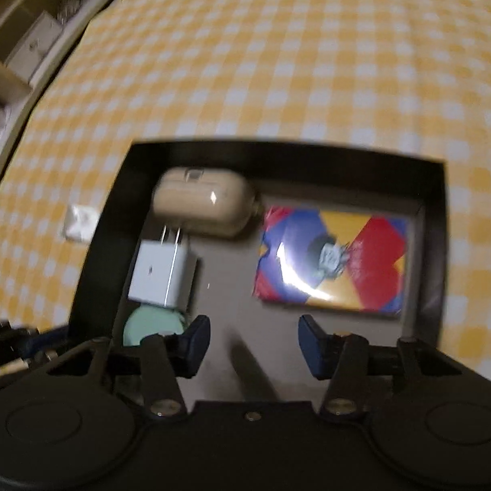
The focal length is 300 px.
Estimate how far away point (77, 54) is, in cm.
35.8
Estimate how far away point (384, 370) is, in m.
0.081
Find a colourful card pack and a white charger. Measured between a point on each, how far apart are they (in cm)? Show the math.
Colourful card pack: at (330, 259), depth ≈ 17.8 cm
White charger: at (165, 268), depth ≈ 19.6 cm
Offset in the image plane ≈ 10.7 cm
Depth offset = 19.6 − 17.8 = 1.8 cm
Distance = √(offset in the image plane² + depth offset²) = √(10.7² + 1.8²) = 10.9 cm
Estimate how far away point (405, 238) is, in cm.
16.9
